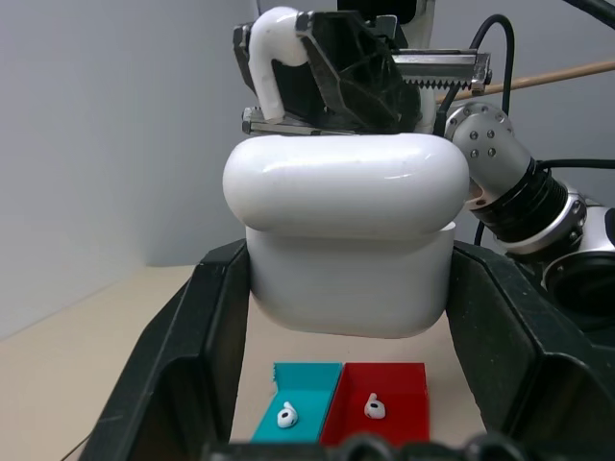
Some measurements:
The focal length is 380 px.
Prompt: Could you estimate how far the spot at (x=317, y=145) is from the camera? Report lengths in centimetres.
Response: The distance between the lens and the spot at (x=317, y=145) is 7.6 centimetres.

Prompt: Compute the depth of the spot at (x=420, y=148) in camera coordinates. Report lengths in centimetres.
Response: Looking through the camera, the spot at (x=420, y=148) is about 7.2 centimetres away.

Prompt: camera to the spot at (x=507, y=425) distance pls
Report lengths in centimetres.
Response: The camera sees the spot at (x=507, y=425) at a depth of 6.5 centimetres.

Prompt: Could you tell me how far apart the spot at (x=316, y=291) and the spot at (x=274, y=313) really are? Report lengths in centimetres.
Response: The spot at (x=274, y=313) lies at a distance from the spot at (x=316, y=291) of about 1.3 centimetres.

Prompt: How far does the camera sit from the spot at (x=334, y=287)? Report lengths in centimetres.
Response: In this image, the depth of the spot at (x=334, y=287) is roughly 9.0 centimetres.

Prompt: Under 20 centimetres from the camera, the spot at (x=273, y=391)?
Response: No

